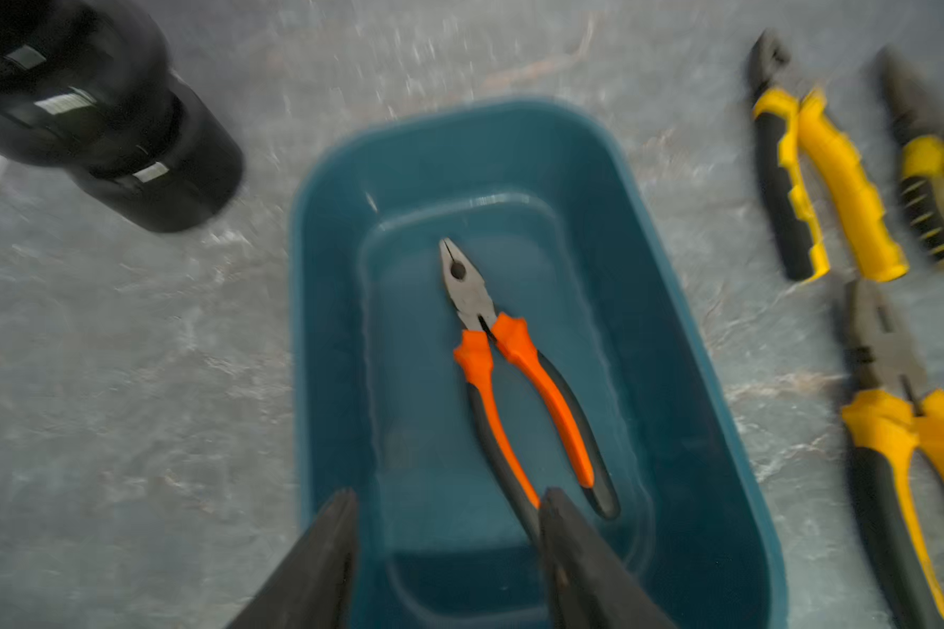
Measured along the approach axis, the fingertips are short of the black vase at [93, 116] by 141 mm.
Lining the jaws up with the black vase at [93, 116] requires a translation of 176 mm to the left and 87 mm up.
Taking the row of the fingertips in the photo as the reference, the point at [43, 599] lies below it.
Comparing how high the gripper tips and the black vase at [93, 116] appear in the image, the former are lower.
